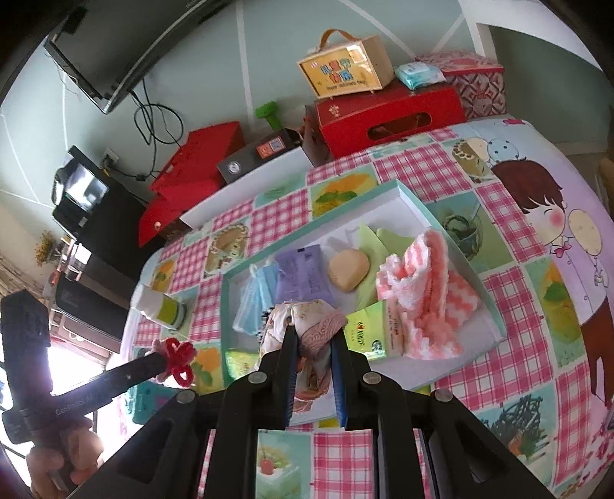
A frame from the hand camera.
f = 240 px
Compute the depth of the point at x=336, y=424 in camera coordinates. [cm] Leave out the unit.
19.8
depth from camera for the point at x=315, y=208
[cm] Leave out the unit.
36.9
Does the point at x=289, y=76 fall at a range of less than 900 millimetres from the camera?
yep
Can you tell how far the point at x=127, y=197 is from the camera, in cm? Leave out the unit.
72.4
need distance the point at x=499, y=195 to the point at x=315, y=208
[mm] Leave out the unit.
279
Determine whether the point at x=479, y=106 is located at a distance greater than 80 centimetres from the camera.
nope
